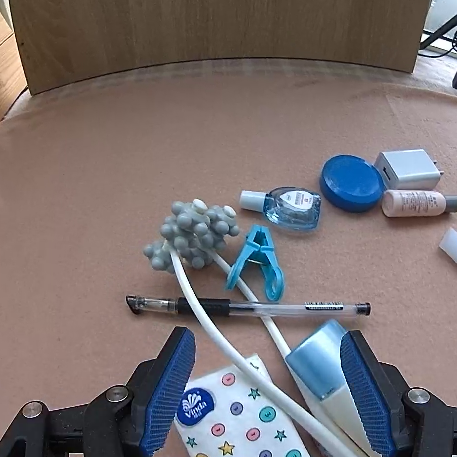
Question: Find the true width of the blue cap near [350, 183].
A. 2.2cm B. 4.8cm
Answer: B. 4.8cm

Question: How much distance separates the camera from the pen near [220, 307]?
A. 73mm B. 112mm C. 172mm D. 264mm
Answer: C. 172mm

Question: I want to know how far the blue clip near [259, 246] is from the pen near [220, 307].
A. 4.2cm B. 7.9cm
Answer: A. 4.2cm

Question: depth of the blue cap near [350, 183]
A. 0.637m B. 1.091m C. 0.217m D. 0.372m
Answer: C. 0.217m

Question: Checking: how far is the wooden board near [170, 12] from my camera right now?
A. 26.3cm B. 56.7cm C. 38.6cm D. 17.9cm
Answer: A. 26.3cm

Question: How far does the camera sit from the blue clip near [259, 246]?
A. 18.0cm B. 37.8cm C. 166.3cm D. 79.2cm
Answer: A. 18.0cm

